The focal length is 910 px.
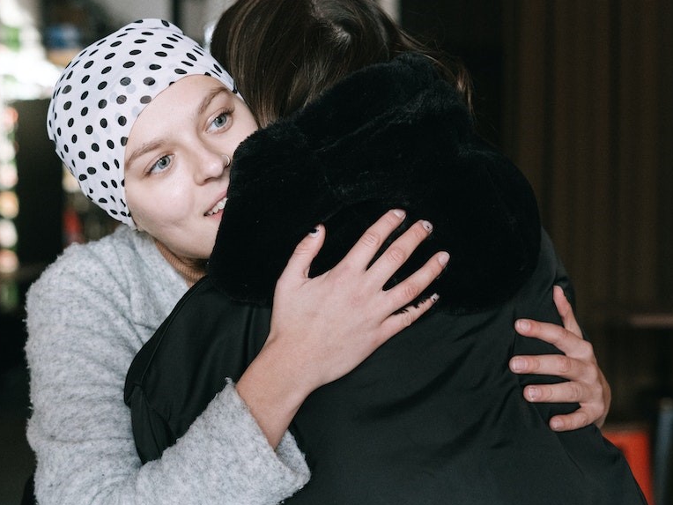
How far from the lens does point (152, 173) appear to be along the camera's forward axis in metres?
0.97

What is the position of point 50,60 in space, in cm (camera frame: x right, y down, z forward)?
(-210, -141, 663)

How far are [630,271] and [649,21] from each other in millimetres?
1164

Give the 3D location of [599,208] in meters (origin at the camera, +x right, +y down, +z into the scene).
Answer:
(1.25, -0.21, 4.36)

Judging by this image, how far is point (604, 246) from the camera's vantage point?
4366 mm

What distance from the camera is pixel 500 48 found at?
4.47 metres

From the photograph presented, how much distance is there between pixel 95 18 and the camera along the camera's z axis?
6.40 meters

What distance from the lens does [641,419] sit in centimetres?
382

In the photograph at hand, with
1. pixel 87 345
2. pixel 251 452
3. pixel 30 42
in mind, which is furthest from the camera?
pixel 30 42

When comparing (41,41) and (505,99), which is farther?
(41,41)

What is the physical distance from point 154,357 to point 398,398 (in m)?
0.23

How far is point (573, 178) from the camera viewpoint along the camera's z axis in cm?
436

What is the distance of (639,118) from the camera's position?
429 cm

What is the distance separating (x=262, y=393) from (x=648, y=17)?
396cm

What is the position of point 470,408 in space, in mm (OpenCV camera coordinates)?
(121, 141, 827)

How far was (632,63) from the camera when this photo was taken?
428cm

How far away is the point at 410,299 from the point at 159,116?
34cm

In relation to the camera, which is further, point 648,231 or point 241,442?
point 648,231

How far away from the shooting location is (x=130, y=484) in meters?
0.83

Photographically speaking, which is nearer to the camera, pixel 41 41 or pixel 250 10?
pixel 250 10

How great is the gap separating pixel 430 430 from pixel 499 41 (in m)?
3.93

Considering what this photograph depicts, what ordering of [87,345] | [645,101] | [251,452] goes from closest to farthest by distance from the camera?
[251,452]
[87,345]
[645,101]

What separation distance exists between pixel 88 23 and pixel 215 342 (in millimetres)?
6097
